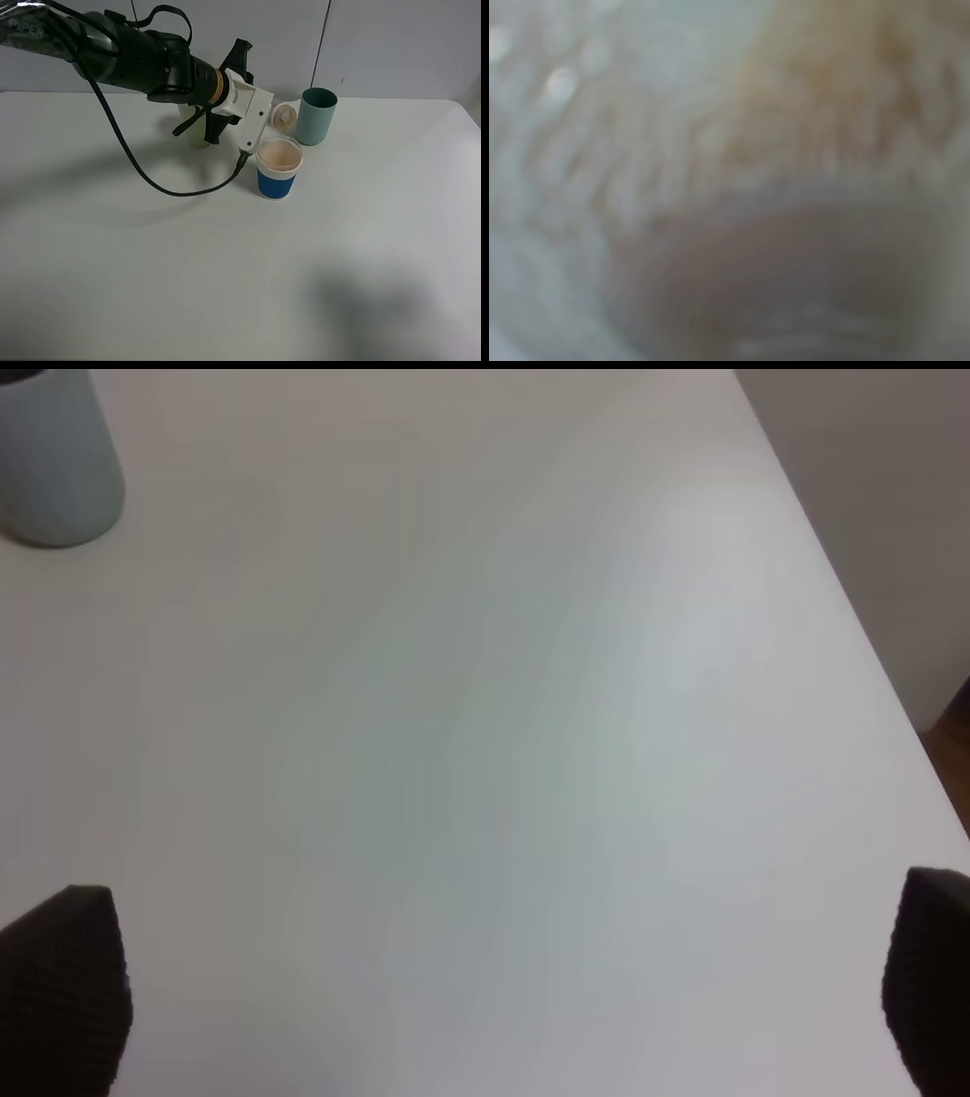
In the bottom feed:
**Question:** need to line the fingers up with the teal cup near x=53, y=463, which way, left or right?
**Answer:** left

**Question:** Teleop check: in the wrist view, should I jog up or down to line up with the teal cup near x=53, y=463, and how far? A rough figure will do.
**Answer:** up: 3 centimetres

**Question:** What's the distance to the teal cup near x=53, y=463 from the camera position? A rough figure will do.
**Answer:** 39 centimetres

